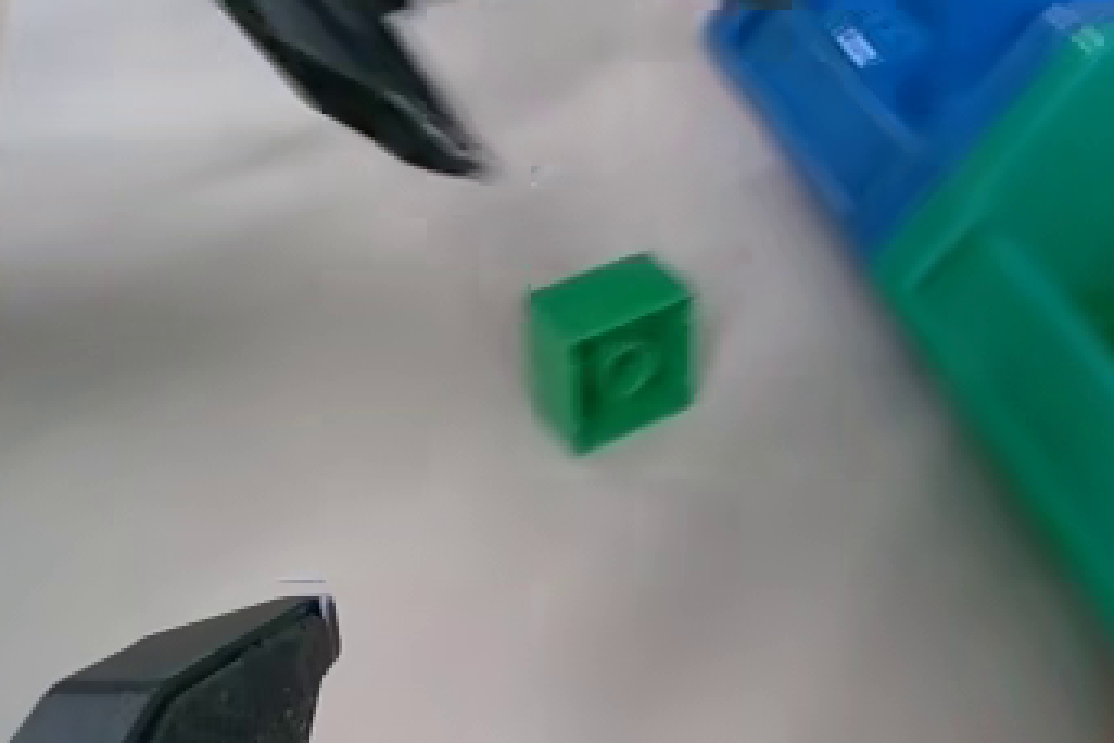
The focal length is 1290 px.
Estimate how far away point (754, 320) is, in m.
0.325
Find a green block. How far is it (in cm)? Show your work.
Pixel: (614, 350)
Edge pixels: (586, 271), (639, 429)
Span in the image = sqrt((639 - 586)^2 + (429 - 271)^2) = 167 px
True span ≈ 3.7 cm
Distance from the camera = focal length * true span / span in the image = 1290 * 3.7 / 167 = 28.6 cm
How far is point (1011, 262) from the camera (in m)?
0.264
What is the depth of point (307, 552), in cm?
27.0
